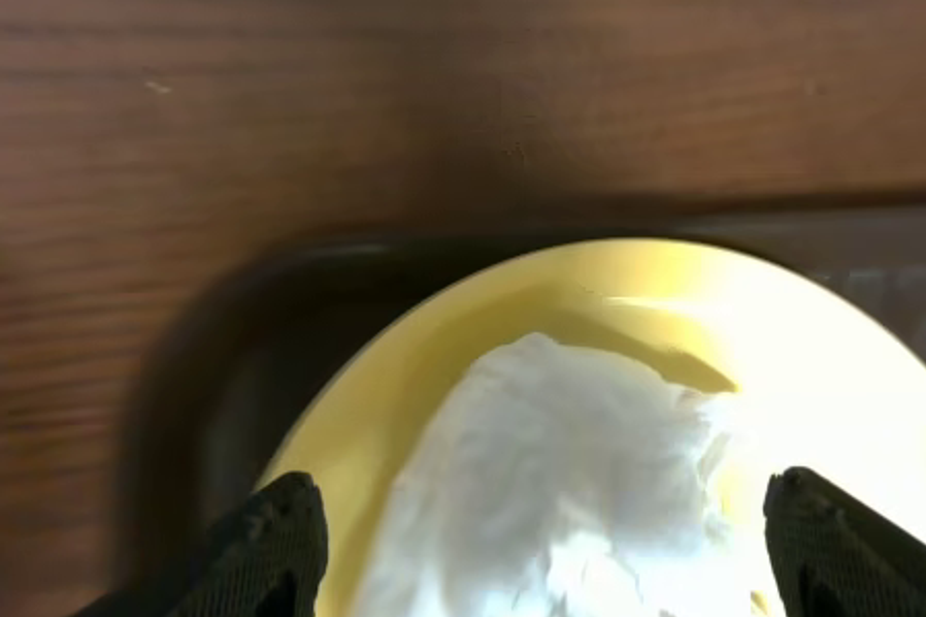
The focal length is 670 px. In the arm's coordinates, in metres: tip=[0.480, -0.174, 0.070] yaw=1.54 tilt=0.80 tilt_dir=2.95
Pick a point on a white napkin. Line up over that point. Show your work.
White napkin: at (557, 535)
Spot straight below the gripper: (503, 504)
Error right in the image ≈ 0.010 m
Error up in the image ≈ -0.006 m
Image right, in the arm's axes = (cos(yaw), sin(yaw)) = (cos(1.54), sin(1.54)) = (0.031, 1.000)
Image up, in the arm's axes = (-sin(yaw), cos(yaw)) = (-1.000, 0.031)
Move = error right × image right + error up × image up = 0.010 × (0.031, 1.000) + (-0.006) × (-1.000, 0.031) = (0.006, 0.010) m
Goal = tip + move = (0.480, -0.174) + (0.006, 0.010) = (0.486, -0.164) m
Distance to move = √(0.006² + 0.010²) = 0.012 m
Lined up before the move (within 0.02 m)? 0.012 < 0.02, so yes
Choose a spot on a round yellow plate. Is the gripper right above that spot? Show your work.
Round yellow plate: at (685, 306)
Spot straight below the gripper: (503, 504)
Error right in the image ≈ 0.047 m
Error up in the image ≈ 0.047 m
Image right, in the arm's axes = (cos(yaw), sin(yaw)) = (cos(1.54), sin(1.54)) = (0.031, 1.000)
Image up, in the arm's axes = (-sin(yaw), cos(yaw)) = (-1.000, 0.031)
Move = error right × image right + error up × image up = 0.047 × (0.031, 1.000) + 0.047 × (-1.000, 0.031) = (-0.046, 0.048) m
Goal = tip + move = (0.480, -0.174) + (-0.046, 0.048) = (0.434, -0.126) m
Distance to move = √((-0.046)² + 0.048²) = 0.066 m
Lined up (within 0.02 m)? 0.066 ≥ 0.02, so no
